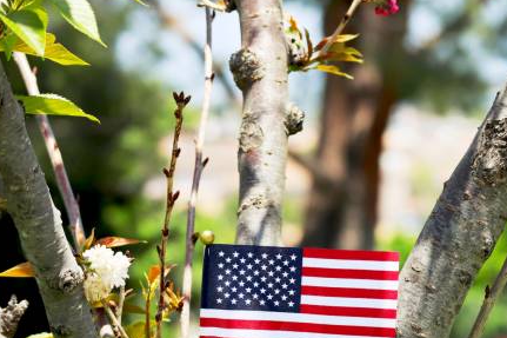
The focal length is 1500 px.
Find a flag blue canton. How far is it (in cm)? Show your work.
Location: (252, 278)
Edge pixels: (204, 277), (300, 279)
Size in the image = √((300 - 204)² + (279 - 277)²) = 96 px
Actual size ≈ 7.6 cm
Depth = focal length × actual size / size in the image = 1500 × 7.6 / 96 = 118.8 cm
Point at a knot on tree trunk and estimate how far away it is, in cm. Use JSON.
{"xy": [504, 151], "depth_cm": 114.8}
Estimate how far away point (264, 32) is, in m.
1.314
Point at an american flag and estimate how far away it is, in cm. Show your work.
Location: (298, 307)
Edge pixels: (201, 303), (394, 312)
Size in the image = √((394 - 201)² + (312 - 303)²) = 193 px
Actual size ≈ 15.3 cm
Depth = focal length × actual size / size in the image = 1500 × 15.3 / 193 = 118.9 cm
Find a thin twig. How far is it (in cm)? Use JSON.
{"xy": [165, 226], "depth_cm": 111.0}
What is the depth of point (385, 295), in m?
1.172
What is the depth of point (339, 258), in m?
1.196
